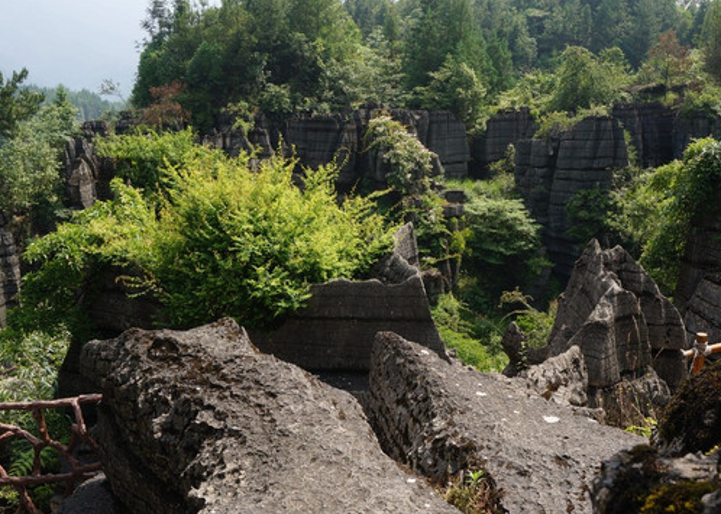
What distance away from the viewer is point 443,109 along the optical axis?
31132 mm

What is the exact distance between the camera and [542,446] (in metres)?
3.20

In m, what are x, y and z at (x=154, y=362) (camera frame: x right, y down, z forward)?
(-1.04, 0.53, 3.25)

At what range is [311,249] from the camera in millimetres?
5592

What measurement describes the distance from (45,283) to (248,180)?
3040 millimetres

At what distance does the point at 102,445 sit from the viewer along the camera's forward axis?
11.7 ft

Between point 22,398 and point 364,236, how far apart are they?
4.27 m

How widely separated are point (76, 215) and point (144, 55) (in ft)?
114

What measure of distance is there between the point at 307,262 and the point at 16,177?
69.2 feet

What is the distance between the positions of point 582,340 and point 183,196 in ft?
12.5

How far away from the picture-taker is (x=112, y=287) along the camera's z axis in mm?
6703

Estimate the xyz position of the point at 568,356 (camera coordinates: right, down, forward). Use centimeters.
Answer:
(174, 83, 527)

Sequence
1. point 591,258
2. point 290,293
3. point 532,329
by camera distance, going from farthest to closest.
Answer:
point 532,329 > point 591,258 > point 290,293

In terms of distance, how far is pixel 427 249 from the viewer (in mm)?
20304

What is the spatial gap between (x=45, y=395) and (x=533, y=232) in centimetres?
1853

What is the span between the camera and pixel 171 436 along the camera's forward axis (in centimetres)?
287

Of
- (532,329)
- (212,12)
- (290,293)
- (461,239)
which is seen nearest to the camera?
(290,293)

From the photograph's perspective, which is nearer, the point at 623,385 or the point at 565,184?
the point at 623,385

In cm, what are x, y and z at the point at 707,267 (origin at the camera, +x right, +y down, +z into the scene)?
(590, 17, 1064)

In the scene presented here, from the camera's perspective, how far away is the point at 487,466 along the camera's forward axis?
293cm

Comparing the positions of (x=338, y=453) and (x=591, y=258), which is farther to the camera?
(x=591, y=258)

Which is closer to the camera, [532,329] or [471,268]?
[532,329]

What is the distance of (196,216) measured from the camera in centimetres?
570
